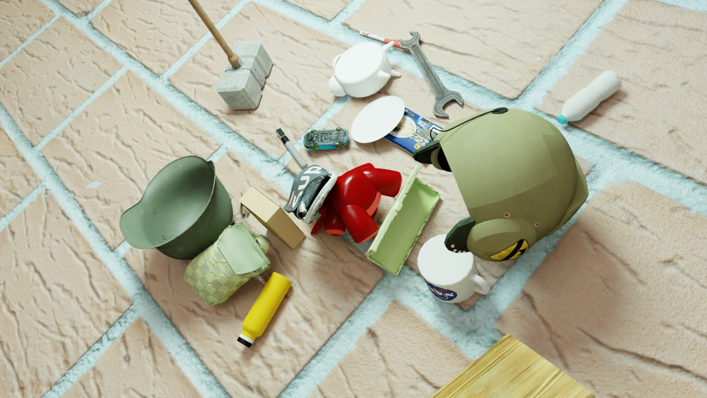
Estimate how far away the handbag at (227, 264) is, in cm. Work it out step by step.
Opposite edges: (198, 295), (263, 235)
Real size across the view ≈ 17.6 cm
Apparent size = √((263 − 198)² + (295 − 235)²) = 88 px
Focal length ≈ 510 px
Depth = focal length × real size / apparent size = 510 × 17.6 / 88 = 102.0 cm
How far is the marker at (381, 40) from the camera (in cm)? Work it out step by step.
Opposite edges: (358, 31), (400, 44)
Real size across the view ≈ 10.9 cm
Apparent size = √((400 − 358)² + (44 − 31)²) = 44 px
Depth = focal length × real size / apparent size = 510 × 10.9 / 44 = 126.3 cm
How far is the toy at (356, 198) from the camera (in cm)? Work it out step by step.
Opposite edges: (311, 233), (401, 174)
Real size across the view ≈ 20.7 cm
Apparent size = √((401 − 311)² + (233 − 174)²) = 108 px
Depth = focal length × real size / apparent size = 510 × 20.7 / 108 = 97.8 cm
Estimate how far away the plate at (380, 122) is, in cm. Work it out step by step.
Opposite edges: (352, 138), (402, 100)
Real size across the view ≈ 13.9 cm
Apparent size = √((402 − 352)² + (138 − 100)²) = 63 px
Depth = focal length × real size / apparent size = 510 × 13.9 / 63 = 112.5 cm
